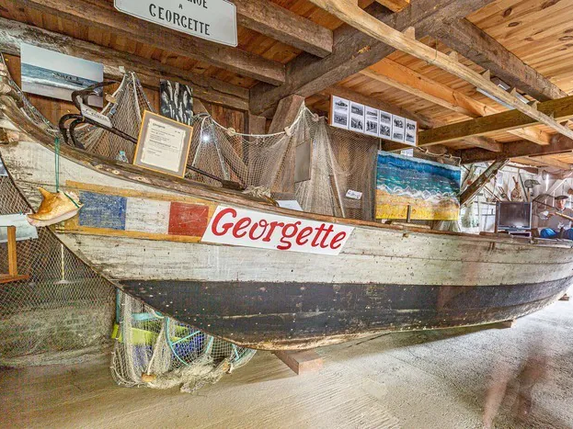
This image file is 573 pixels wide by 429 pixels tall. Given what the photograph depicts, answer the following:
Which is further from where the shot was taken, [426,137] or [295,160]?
[426,137]

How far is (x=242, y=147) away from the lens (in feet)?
11.1

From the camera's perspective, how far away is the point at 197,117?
311cm

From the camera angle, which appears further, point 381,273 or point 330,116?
point 330,116

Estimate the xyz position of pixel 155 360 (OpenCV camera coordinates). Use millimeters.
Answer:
(-1020, 1146, 2254)

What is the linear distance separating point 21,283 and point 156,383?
152 centimetres

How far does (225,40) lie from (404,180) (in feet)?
12.7

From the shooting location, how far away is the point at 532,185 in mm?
8995

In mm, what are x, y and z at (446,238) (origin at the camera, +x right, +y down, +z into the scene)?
(1367, 203, 2375)

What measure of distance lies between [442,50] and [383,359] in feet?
9.94

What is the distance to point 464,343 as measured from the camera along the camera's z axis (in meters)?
3.03

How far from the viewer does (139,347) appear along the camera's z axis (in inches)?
92.9

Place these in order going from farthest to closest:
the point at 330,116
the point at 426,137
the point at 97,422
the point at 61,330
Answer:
the point at 426,137 > the point at 330,116 > the point at 61,330 > the point at 97,422

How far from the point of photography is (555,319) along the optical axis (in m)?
3.86

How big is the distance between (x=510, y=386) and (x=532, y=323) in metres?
2.13

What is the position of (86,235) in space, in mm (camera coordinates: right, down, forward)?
(-1003, 106, 1458)

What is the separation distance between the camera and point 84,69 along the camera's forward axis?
262cm

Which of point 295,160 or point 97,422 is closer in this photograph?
point 97,422

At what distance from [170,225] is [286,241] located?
0.69 m

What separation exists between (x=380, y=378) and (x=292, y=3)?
3052 mm

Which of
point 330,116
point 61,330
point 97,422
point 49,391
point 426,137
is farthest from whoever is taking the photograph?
point 426,137

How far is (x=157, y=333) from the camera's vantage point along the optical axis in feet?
8.04

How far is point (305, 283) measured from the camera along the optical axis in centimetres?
196
